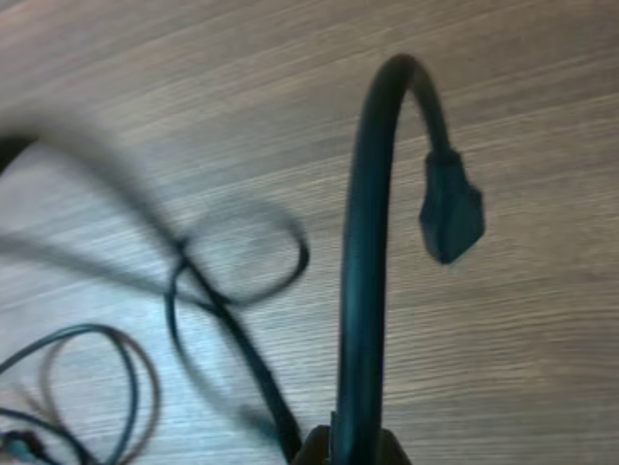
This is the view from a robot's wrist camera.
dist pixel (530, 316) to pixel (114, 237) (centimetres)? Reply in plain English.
A straight line from pixel (530, 316) to pixel (114, 237) would be 28.8 centimetres long.
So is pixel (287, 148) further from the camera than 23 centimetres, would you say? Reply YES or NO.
YES.
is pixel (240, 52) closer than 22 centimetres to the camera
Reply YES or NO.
NO.
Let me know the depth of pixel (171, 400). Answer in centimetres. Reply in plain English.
Measured from the camera, pixel (171, 400) is 35.0 centimetres away.
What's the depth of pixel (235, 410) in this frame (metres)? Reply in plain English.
From the lens, pixel (235, 410) is about 0.330 metres away.
